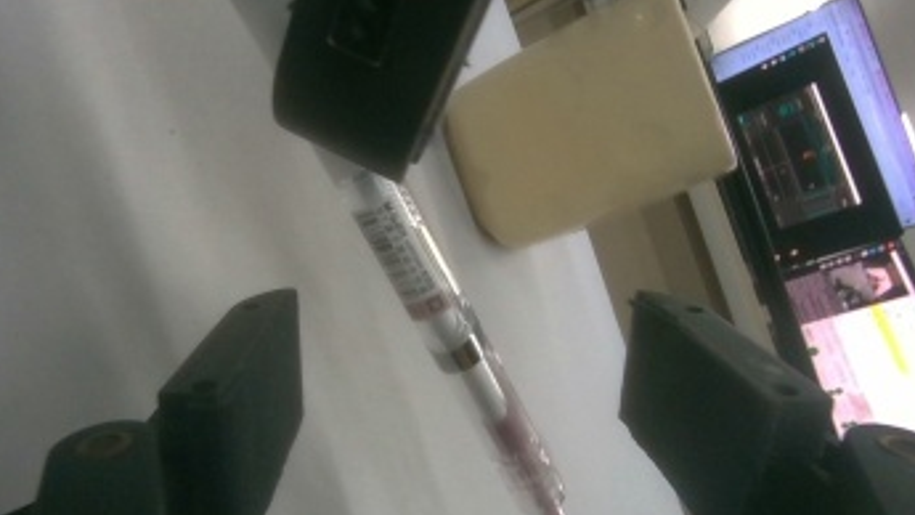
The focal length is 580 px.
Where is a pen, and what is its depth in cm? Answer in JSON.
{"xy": [385, 213], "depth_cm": 10.0}
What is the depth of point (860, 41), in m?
2.414
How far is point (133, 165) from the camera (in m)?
0.126
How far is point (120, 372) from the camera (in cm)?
11.0
